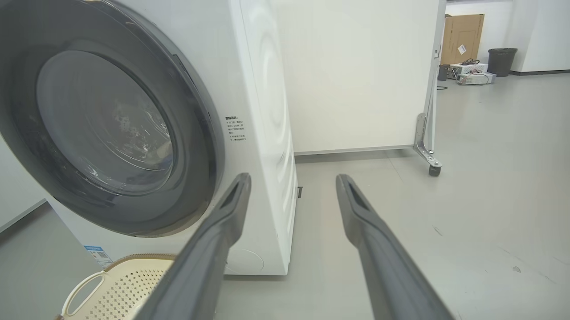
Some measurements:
### What's the range from the camera to the washing machine located at (262, 111) (m)?
Approx. 0.431 m

### Point (471, 142) further away than point (266, 12)? Reply YES or NO.
YES

### Which is the far one, point (455, 18) or the castered metal leg located at (421, 144)?
Point (455, 18)

### Would you say the basket located at (111, 266) is behind the cardboard box located at (461, 38), depth-wise, from the camera's view? Reply YES or NO.
NO

### How much distance separates the camera from point (201, 162) (m)?
Approx. 0.383 m

### Let me know whether point (450, 114) is farther from the camera than 1.1 m. Reply YES or NO.
YES

